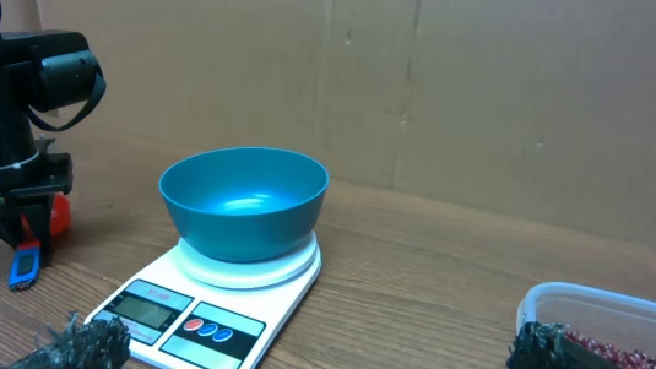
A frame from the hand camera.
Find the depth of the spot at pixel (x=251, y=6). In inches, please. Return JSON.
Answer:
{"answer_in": 25}
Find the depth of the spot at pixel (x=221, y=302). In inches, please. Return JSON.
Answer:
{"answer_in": 14}
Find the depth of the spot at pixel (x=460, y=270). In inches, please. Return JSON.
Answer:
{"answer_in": 18}
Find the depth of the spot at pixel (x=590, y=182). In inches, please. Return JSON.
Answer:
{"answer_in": 21}
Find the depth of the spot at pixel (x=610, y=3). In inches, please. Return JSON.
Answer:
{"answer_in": 19}
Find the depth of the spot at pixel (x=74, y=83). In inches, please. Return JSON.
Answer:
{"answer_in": 15}
